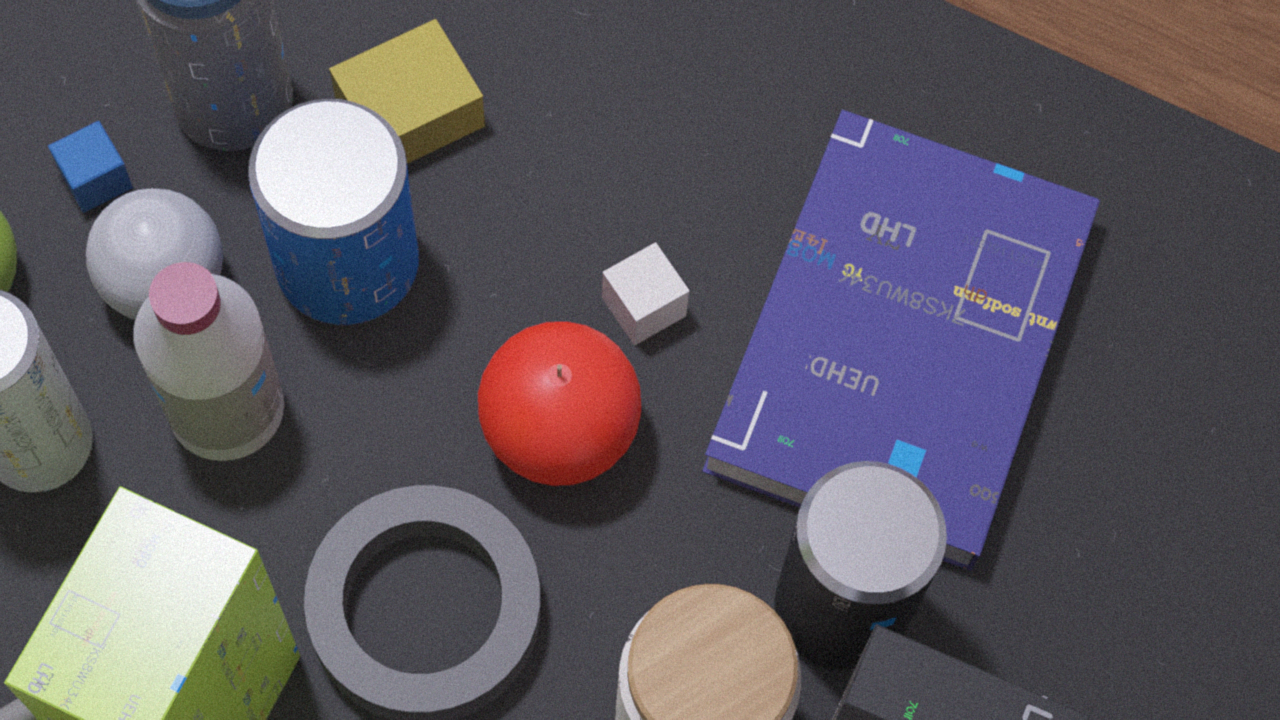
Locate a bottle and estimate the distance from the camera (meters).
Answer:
(209,362), 1.024 meters

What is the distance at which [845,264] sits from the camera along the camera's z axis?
3.754ft

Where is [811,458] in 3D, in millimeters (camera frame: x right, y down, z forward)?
(84, 48, 1103)

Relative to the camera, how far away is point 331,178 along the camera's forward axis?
1059 mm

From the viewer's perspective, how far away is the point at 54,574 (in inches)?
43.10

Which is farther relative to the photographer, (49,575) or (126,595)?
(49,575)

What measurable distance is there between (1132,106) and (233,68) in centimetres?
47.7

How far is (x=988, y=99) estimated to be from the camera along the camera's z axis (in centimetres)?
121.3

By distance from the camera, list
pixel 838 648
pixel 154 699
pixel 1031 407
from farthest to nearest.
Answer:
pixel 1031 407 → pixel 838 648 → pixel 154 699

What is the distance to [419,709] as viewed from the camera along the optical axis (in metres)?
1.05

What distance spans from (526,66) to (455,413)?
0.20m

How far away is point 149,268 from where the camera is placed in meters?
1.09

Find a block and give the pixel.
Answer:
(414, 89)

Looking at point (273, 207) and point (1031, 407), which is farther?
point (1031, 407)

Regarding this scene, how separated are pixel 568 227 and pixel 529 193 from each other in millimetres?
28

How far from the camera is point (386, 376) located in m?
1.14

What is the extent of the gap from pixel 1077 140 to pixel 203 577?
0.54 meters

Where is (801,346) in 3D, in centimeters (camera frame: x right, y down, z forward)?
(8.1, -0.7, 112.6)

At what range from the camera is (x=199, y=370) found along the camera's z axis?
1025 millimetres
